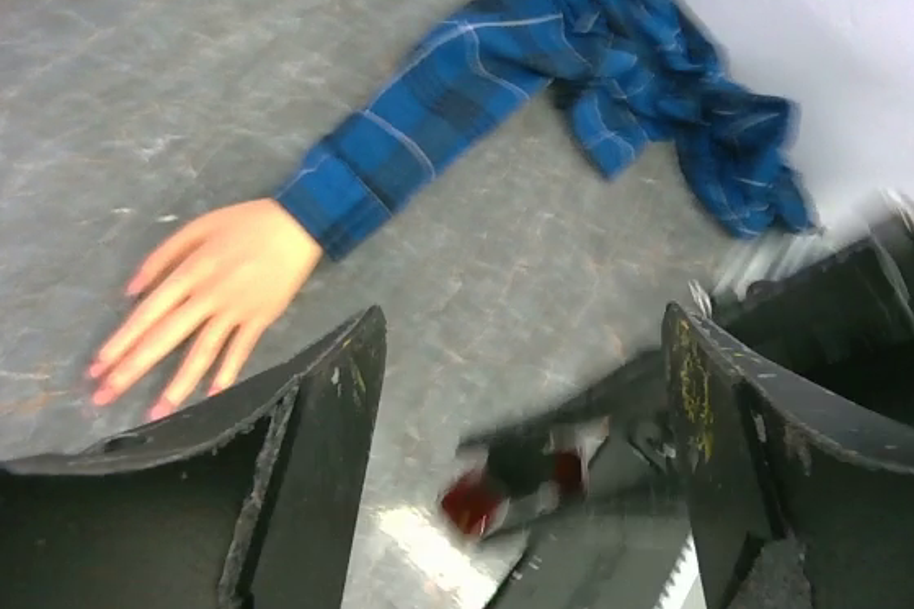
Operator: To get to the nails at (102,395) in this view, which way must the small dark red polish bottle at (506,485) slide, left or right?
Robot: left
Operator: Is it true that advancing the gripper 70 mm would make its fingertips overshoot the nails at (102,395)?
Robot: nope
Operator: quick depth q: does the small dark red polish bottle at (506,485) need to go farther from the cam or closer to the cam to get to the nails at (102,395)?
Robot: farther
